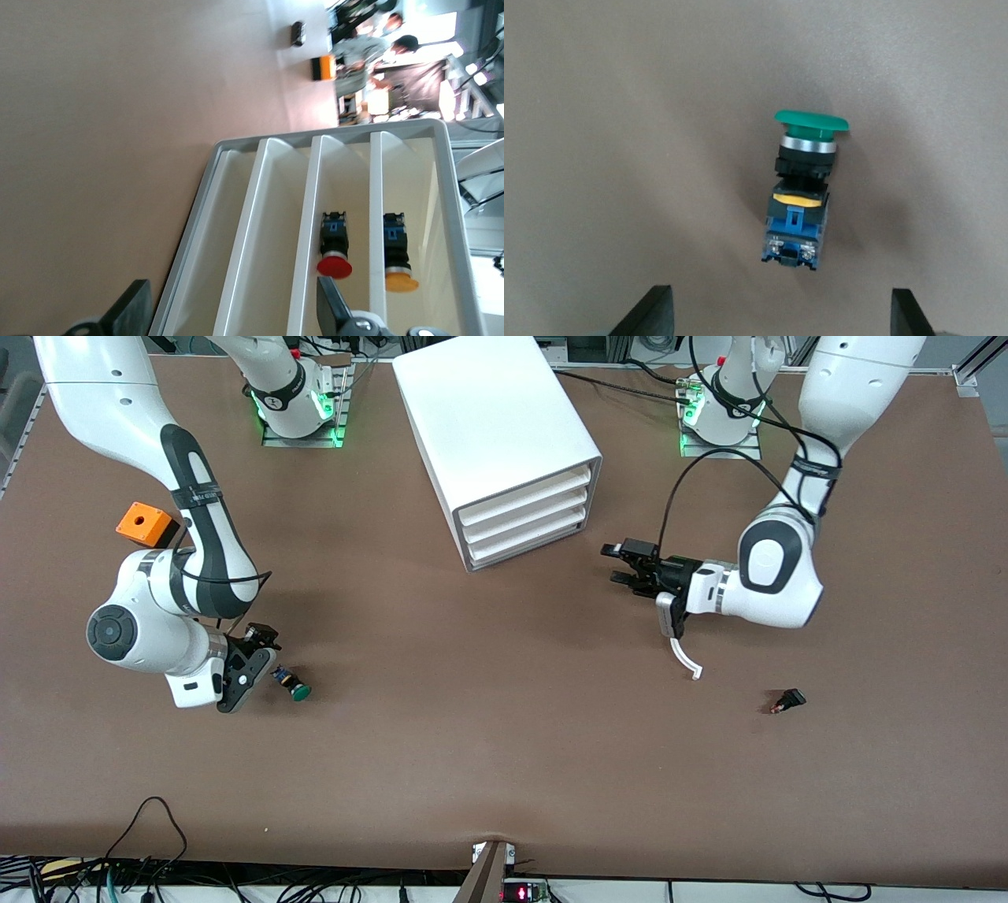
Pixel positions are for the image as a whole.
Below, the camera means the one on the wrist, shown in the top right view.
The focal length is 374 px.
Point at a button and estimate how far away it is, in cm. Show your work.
Location: (800, 190)
Edges: (788, 266), (814, 113)
Size in pixels = √((814 - 788)² + (266 - 113)²) = 155 px
Physical size ≈ 7.9 cm
Depth = focal length · physical size / size in pixels = 374 · 7.9 / 155 = 19.1 cm
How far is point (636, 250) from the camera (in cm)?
23.8
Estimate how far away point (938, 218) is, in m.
0.211
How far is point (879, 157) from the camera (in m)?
0.211
